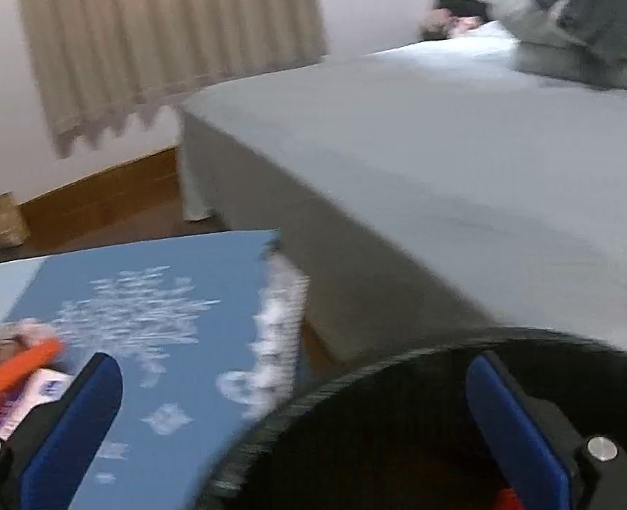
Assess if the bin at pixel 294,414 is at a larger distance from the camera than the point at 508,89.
no
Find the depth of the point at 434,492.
292 millimetres
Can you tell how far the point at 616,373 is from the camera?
241 millimetres
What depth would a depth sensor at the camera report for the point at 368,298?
706 millimetres
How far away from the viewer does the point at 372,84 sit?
1300 millimetres
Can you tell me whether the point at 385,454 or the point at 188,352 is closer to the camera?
the point at 385,454
